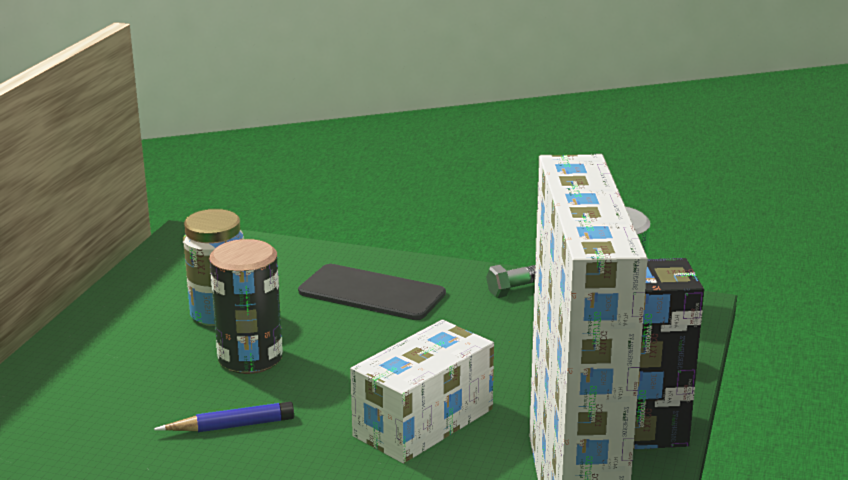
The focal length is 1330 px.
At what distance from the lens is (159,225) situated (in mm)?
3190

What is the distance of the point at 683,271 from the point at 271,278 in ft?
1.311

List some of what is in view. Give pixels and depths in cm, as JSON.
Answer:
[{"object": "box", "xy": [422, 390], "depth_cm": 118.1}, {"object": "marker", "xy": [233, 418], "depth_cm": 123.8}]

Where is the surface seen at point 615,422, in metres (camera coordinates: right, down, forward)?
(0.143, 0.136, 0.992)

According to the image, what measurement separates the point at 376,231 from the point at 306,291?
1.675m

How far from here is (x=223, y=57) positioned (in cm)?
368.7

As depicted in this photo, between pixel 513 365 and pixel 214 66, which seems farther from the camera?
pixel 214 66

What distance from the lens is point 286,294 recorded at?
1.491m

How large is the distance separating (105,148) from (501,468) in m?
0.666

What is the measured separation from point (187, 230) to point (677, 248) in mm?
1873

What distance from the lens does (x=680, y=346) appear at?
46.02 inches

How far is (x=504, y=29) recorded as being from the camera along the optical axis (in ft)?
12.808

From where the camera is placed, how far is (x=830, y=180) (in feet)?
11.242

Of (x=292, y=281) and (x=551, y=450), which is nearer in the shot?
(x=551, y=450)

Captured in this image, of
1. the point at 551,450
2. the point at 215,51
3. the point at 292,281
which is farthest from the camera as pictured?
the point at 215,51

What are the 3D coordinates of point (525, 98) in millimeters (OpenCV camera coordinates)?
(306, -427, 4013)

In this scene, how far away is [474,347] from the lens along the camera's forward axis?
1.233m

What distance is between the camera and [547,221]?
3.506ft
